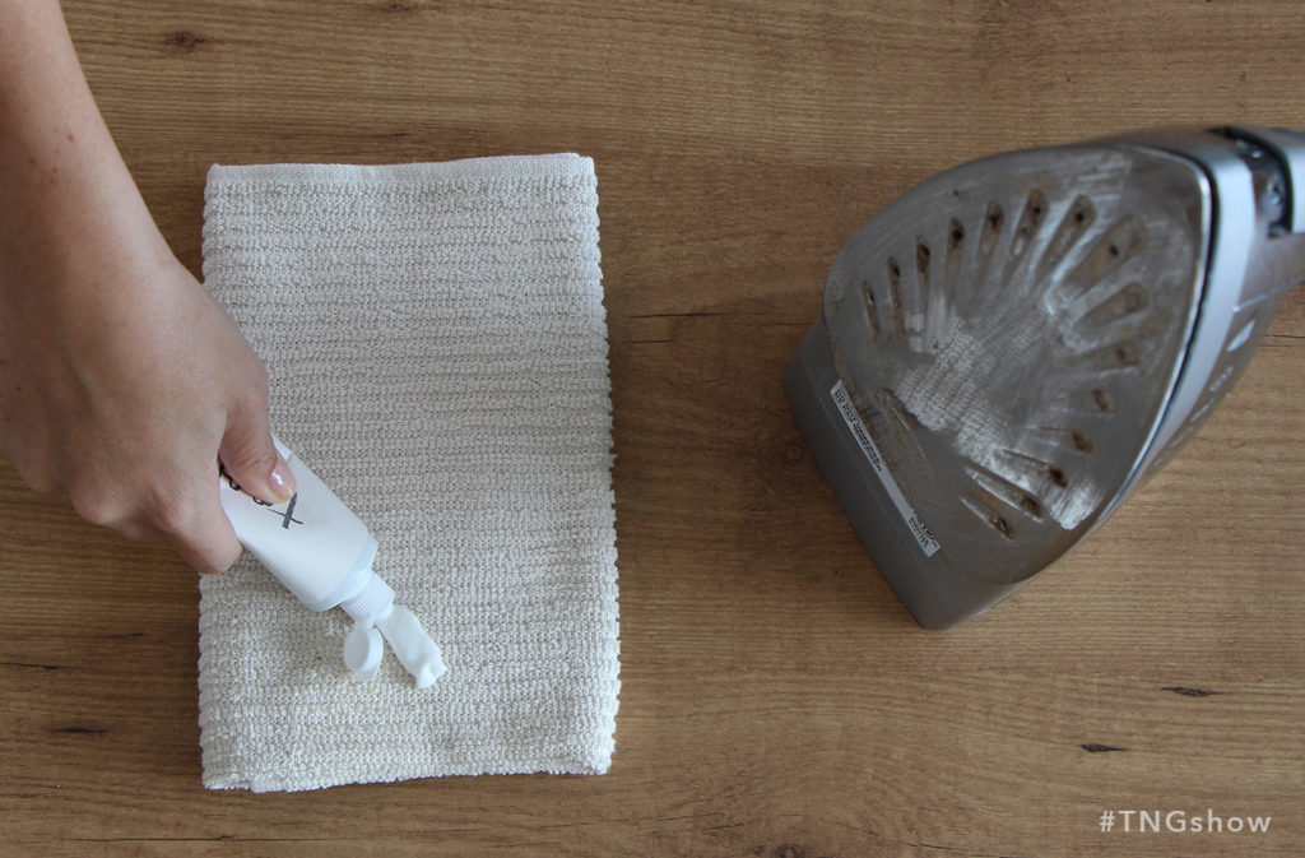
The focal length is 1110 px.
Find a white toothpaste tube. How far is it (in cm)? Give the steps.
Location: (330, 570)
Endpoints: (223, 473), (432, 682)
Size in the image = √((432 - 223)² + (682 - 473)²) = 296 px
True size ≈ 10.4 cm
Depth = focal length · true size / size in the image = 1110 · 10.4 / 296 = 39.0 cm
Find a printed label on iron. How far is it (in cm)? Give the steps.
Location: (882, 469)
Endpoints: (834, 383), (932, 555)
Size in the image = √((932 - 834)² + (555 - 383)²) = 198 px
True size ≈ 6.9 cm
Depth = focal length · true size / size in the image = 1110 · 6.9 / 198 = 38.7 cm
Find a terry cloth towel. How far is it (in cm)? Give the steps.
Location: (430, 468)
Endpoints: (419, 775), (425, 165)
Size in the image = √((425 - 419)² + (775 - 165)²) = 610 px
True size ≈ 23.6 cm
Depth = focal length · true size / size in the image = 1110 · 23.6 / 610 = 42.9 cm
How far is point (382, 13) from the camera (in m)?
0.46
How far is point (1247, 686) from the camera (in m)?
0.43
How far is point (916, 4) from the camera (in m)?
0.46
